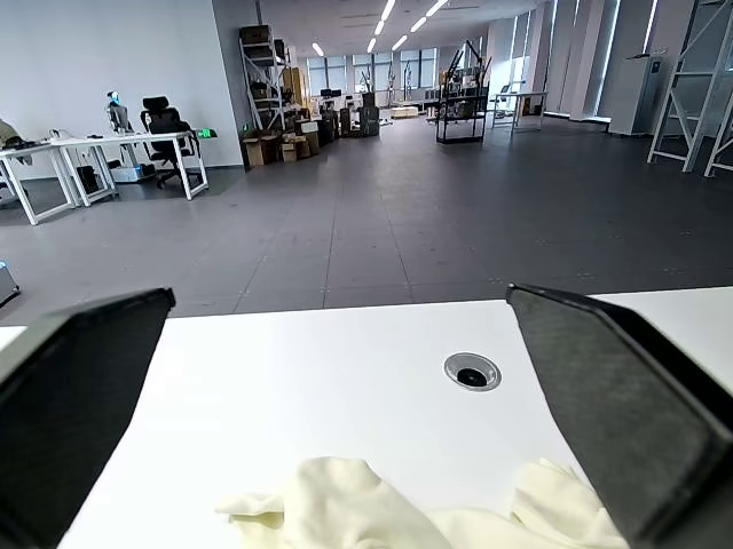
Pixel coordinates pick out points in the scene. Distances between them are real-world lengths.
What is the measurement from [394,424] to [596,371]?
1.023 ft

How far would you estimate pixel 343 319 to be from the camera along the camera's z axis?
20.75 inches

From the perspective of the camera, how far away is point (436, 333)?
1.570ft

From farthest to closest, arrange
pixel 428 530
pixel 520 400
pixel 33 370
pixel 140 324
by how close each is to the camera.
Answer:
pixel 520 400, pixel 428 530, pixel 140 324, pixel 33 370

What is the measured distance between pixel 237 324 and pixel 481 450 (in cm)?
38.3

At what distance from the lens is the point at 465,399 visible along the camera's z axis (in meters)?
0.372

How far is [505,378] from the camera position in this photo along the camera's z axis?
0.396m

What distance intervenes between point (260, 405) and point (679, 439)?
0.392 m

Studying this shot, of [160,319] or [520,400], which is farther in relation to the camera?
[520,400]

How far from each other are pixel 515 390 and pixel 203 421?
1.114ft

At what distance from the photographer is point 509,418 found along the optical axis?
34.8 cm

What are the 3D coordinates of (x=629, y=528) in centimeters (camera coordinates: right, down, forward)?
(4.1, 3.8, 5.4)

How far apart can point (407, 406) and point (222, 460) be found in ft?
0.613

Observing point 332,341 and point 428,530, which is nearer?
point 428,530

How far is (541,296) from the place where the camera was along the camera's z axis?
81mm

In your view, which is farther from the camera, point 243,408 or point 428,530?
point 243,408

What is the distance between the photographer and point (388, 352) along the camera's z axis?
450mm

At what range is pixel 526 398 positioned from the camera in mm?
368

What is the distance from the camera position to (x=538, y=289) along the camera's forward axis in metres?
0.084

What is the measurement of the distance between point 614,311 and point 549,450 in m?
0.313

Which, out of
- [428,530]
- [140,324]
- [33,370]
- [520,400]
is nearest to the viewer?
[33,370]

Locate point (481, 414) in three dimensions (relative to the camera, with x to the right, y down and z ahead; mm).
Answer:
(117, 128, 353)

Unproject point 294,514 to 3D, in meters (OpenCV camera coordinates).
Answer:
(-0.057, 0.179, 0.276)
